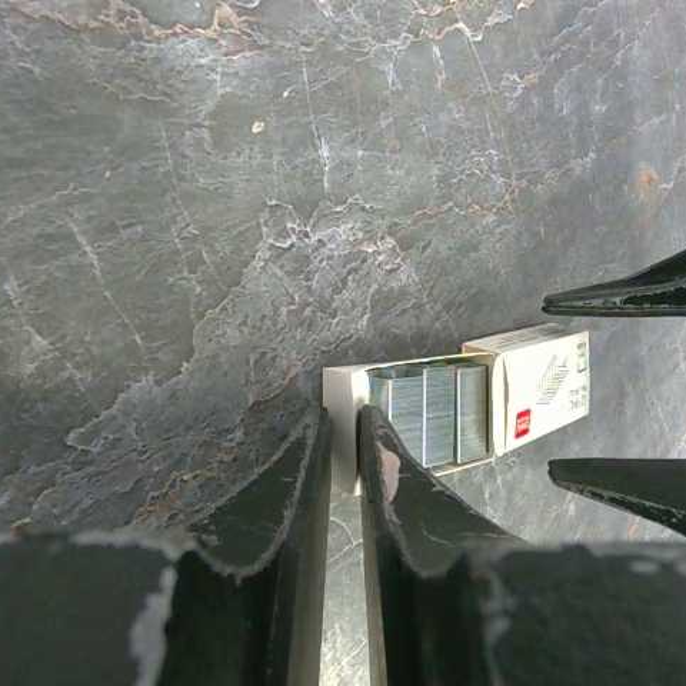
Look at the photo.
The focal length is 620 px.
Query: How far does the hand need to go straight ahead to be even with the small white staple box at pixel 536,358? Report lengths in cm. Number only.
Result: 3.6
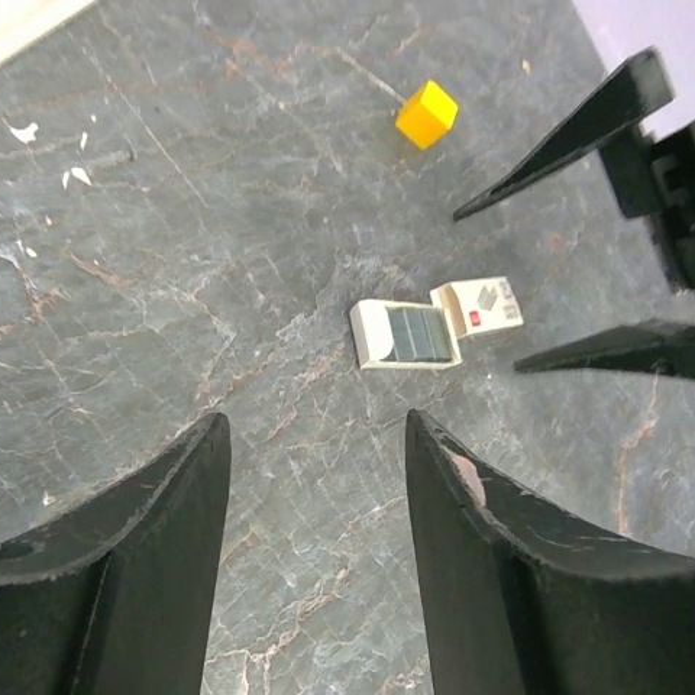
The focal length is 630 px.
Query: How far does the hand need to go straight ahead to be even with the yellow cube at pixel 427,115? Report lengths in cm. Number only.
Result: 26.4
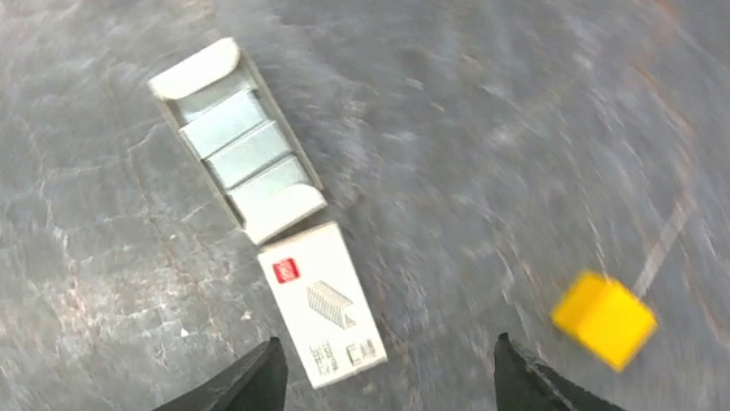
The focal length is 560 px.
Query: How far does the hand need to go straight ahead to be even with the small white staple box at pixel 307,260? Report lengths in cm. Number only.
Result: 5.2
